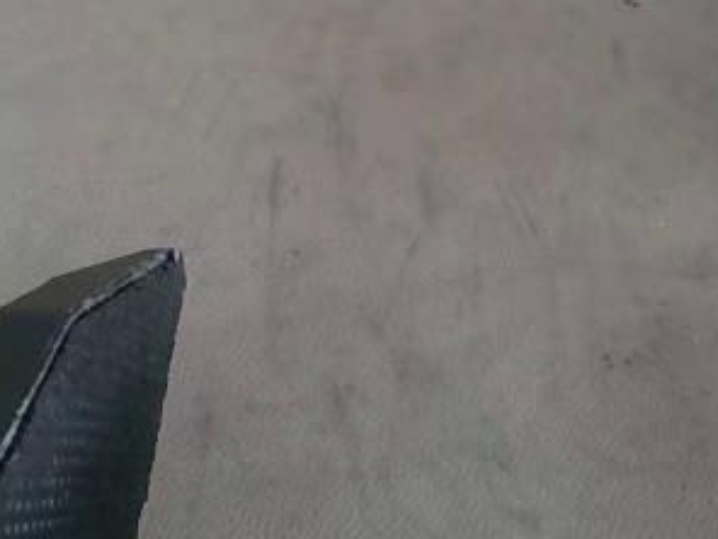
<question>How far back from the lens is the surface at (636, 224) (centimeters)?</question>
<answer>11.7</answer>
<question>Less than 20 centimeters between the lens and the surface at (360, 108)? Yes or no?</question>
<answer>yes</answer>
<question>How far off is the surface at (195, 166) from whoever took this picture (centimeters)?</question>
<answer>11.8</answer>
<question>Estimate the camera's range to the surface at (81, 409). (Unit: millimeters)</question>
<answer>74</answer>
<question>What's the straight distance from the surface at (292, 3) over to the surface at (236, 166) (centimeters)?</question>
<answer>2.9</answer>
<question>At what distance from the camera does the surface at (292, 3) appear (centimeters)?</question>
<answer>13.3</answer>
